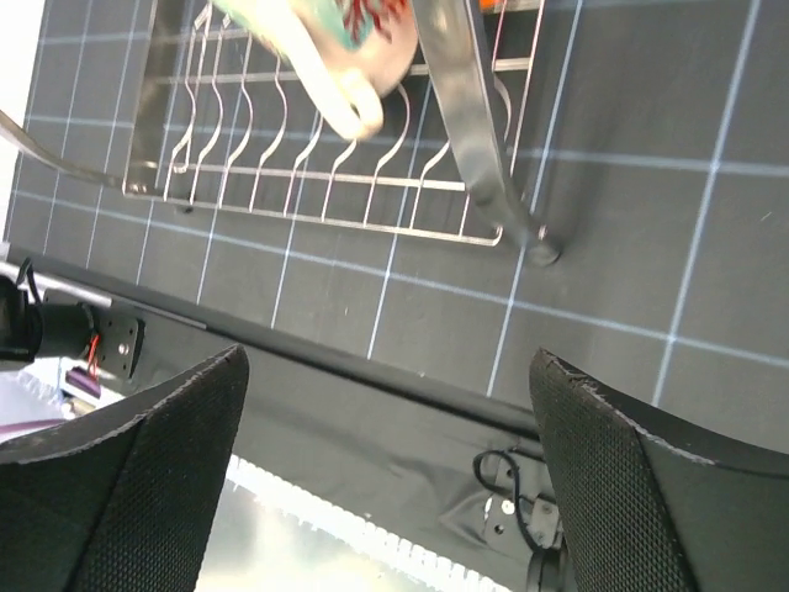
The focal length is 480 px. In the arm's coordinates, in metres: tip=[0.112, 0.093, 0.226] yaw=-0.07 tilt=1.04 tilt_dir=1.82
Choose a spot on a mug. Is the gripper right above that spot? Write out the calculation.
Mug: at (349, 49)
Going straight down, the gripper lands at: (537, 346)
Gap right in the image ≈ -0.088 m
Gap up in the image ≈ 0.182 m
Image right, in the arm's axes = (cos(yaw), sin(yaw)) = (cos(-0.07), sin(-0.07)) = (0.998, -0.070)
Image up, in the arm's axes = (-sin(yaw), cos(yaw)) = (0.070, 0.998)
Move = gap right × image right + gap up × image up = -0.088 × (0.998, -0.070) + 0.182 × (0.070, 0.998) = (-0.075, 0.188) m
Target = tip + move = (0.112, 0.093) + (-0.075, 0.188) = (0.037, 0.281) m
Distance to move = √((-0.075)² + 0.188²) = 0.202 m
Lined up (within 0.02 m)? 0.202 ≥ 0.02, so no
